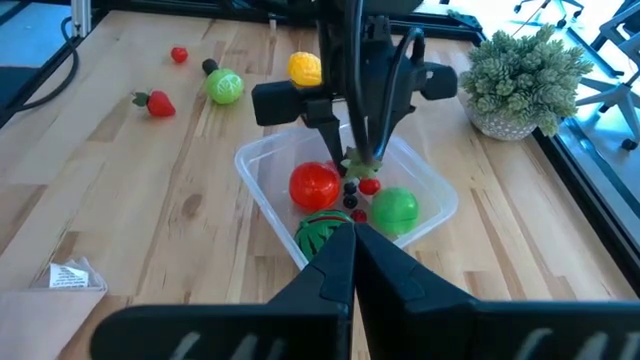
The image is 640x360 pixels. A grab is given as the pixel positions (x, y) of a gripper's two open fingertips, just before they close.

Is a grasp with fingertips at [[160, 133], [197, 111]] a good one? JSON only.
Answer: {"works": false, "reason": "misses"}

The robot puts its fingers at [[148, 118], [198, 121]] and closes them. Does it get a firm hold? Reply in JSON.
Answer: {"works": false, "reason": "slips"}

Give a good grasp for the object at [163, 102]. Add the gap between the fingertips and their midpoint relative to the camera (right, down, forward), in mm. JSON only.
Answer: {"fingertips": [[132, 107], [180, 110]], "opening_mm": 63, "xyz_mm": [-231, -97, 436]}

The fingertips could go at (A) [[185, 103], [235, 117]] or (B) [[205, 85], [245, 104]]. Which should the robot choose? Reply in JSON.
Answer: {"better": "B", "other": "misses"}

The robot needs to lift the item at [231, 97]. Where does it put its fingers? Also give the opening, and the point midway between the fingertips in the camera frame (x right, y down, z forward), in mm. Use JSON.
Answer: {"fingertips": [[199, 97], [251, 93]], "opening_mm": 73, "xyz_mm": [-145, -123, 467]}

